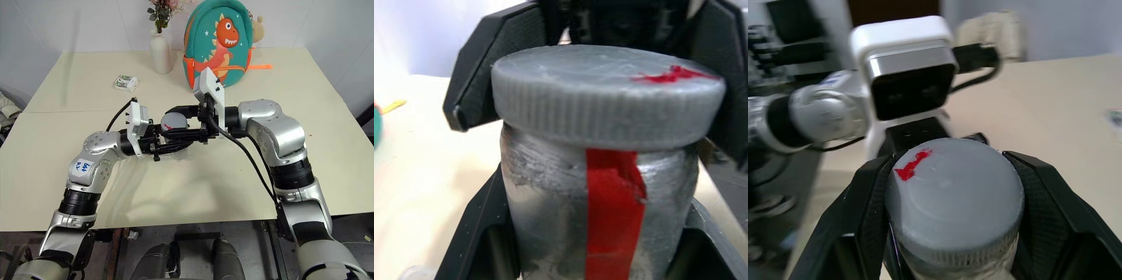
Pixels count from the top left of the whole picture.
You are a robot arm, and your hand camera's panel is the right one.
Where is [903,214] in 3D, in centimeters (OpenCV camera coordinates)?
(-0.9, 2.3, 7.0)

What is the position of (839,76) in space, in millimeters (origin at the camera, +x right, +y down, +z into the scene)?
(-85, -57, 209)

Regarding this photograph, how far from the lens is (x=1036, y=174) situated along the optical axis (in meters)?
0.07

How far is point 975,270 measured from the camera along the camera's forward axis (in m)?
0.07

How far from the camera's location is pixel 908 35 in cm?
10.2

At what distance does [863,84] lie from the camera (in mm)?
112

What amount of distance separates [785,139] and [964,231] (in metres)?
0.22

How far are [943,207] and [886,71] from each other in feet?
0.20

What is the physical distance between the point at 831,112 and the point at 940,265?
170mm

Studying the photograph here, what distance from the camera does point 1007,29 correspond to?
3.353 ft

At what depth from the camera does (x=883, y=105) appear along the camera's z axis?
0.12 meters

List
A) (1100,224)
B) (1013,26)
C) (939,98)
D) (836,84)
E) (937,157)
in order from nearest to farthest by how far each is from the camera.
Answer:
(1100,224) < (937,157) < (939,98) < (836,84) < (1013,26)

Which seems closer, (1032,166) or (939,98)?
(1032,166)

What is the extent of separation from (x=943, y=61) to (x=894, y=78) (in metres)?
0.02

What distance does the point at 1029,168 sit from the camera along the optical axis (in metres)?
0.08

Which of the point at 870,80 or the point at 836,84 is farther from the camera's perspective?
the point at 836,84

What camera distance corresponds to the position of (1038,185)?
2.77 inches
